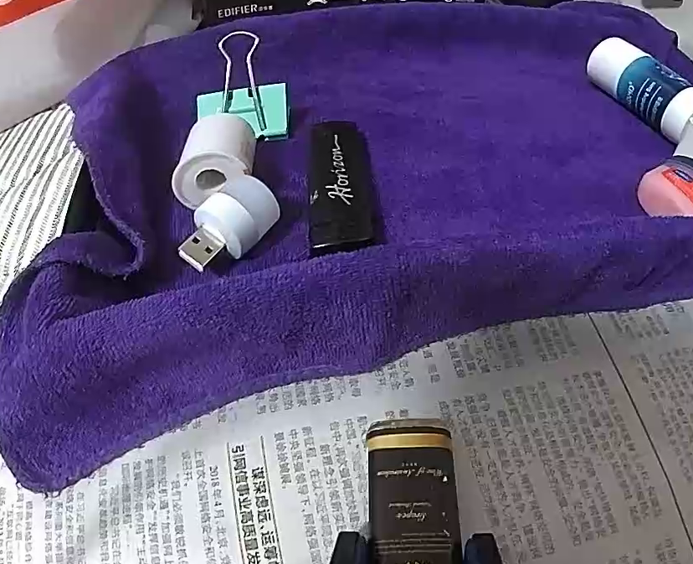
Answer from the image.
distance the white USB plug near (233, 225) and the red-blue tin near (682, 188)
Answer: 17.2cm
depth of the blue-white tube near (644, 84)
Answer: 23.2cm
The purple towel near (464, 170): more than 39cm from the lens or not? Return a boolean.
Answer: false
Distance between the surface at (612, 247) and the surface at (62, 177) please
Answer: 25.7cm
